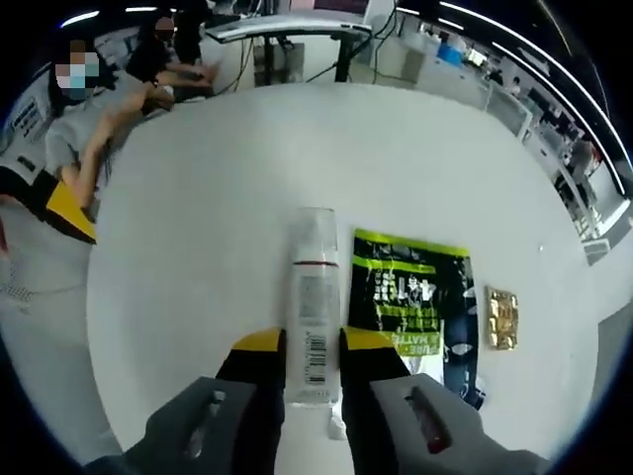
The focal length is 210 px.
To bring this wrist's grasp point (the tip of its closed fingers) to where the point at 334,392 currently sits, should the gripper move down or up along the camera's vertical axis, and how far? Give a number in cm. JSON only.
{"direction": "down", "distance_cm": 2.3}

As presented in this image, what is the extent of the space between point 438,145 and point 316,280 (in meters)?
0.287

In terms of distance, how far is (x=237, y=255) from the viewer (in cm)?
14.8

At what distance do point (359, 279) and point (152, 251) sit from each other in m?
0.171

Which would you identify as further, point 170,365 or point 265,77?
point 265,77

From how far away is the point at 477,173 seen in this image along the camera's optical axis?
23.8 centimetres

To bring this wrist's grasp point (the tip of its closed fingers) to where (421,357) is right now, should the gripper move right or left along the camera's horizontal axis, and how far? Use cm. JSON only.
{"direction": "right", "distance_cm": 6.6}

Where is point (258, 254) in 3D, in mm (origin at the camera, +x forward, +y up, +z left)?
(150, -12, 40)

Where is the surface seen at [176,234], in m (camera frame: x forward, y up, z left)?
(0.152, 0.004, 0.115)

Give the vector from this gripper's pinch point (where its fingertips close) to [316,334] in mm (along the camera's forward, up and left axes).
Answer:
(-27, 6, 10)

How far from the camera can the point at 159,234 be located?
15.0 centimetres

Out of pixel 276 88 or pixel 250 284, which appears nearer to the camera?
pixel 250 284

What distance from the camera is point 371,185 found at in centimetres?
19.3

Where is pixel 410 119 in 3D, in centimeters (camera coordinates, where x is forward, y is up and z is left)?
(28.5, 20.2, -16.6)

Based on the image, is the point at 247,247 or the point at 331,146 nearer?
the point at 247,247

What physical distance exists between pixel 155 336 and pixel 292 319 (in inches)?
4.29

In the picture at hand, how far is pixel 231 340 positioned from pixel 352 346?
0.264 ft

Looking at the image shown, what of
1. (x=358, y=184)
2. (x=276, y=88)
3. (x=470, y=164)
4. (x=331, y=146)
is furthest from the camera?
(x=276, y=88)

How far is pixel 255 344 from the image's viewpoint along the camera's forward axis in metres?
0.085

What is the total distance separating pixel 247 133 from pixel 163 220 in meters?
0.140

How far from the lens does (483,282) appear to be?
15.2cm

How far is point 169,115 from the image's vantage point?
252 mm

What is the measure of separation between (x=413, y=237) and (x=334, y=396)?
140mm

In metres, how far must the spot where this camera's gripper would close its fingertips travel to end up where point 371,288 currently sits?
0.040

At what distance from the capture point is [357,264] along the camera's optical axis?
0.496ft

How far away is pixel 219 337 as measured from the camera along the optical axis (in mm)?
119

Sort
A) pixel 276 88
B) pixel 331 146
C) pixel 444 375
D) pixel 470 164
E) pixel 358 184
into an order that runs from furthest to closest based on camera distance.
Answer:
1. pixel 276 88
2. pixel 470 164
3. pixel 331 146
4. pixel 358 184
5. pixel 444 375
